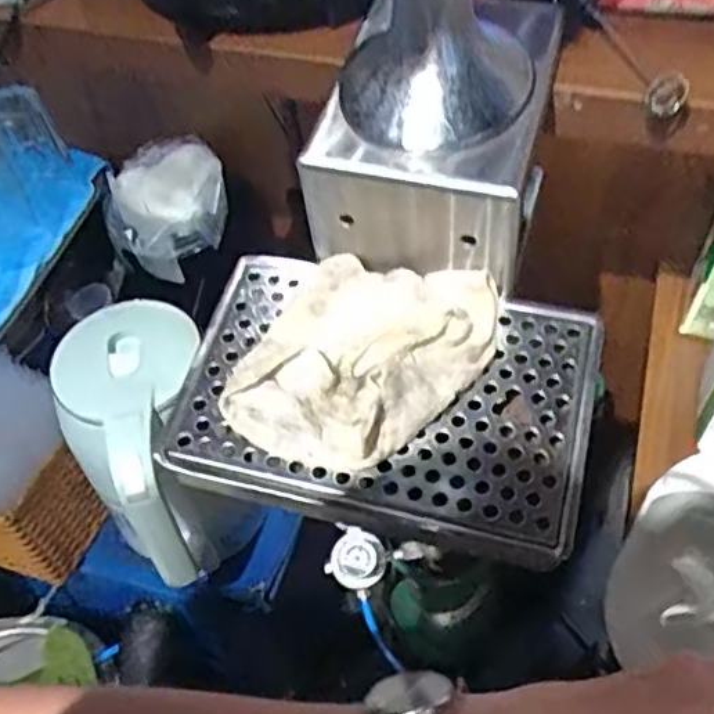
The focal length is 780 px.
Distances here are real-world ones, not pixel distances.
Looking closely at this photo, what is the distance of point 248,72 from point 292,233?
1.047 feet

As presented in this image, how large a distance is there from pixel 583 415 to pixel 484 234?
121mm

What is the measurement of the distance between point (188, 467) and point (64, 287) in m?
0.618

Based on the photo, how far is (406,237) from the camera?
47.5 cm

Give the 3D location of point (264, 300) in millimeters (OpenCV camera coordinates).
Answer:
(-59, -36, 498)

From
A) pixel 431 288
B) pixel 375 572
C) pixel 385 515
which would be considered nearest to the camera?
pixel 385 515

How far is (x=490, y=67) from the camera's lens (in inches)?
16.68

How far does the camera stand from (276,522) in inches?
32.47

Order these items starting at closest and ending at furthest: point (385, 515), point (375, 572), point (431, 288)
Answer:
1. point (385, 515)
2. point (431, 288)
3. point (375, 572)

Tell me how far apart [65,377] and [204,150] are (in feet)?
1.086

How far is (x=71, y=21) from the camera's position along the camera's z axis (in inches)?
23.39

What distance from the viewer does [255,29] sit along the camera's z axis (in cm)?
54.6

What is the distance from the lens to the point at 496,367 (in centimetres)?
45.6

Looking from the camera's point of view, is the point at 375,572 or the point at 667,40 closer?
the point at 667,40

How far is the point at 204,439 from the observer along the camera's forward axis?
453 mm

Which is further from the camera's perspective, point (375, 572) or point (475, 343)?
point (375, 572)

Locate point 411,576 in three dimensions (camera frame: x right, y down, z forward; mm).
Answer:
(61, 244, 866)

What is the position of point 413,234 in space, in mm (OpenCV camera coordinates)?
(34, -74, 471)

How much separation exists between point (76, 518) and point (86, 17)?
48.6 cm

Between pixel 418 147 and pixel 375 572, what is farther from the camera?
pixel 375 572

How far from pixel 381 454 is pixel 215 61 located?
318mm

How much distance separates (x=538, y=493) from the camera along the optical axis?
41.7 centimetres

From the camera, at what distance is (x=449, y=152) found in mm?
434
